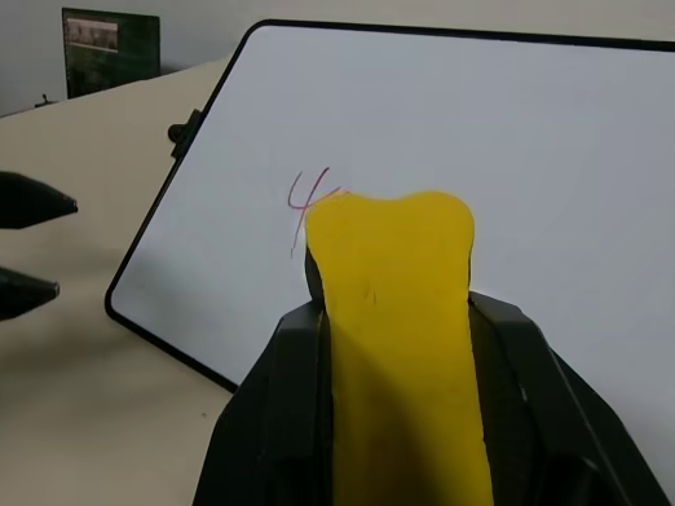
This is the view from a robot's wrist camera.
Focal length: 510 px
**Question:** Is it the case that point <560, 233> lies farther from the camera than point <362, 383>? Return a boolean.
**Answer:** True

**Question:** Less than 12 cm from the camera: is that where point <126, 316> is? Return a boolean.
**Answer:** False

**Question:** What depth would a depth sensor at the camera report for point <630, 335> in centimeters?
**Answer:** About 16.9 cm

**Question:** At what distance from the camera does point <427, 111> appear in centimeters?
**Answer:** About 25.0 cm

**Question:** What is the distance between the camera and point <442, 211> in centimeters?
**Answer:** About 10.4 cm

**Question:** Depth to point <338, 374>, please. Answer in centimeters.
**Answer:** About 8.2 cm

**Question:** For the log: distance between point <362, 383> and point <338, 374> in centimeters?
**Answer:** About 0.4 cm

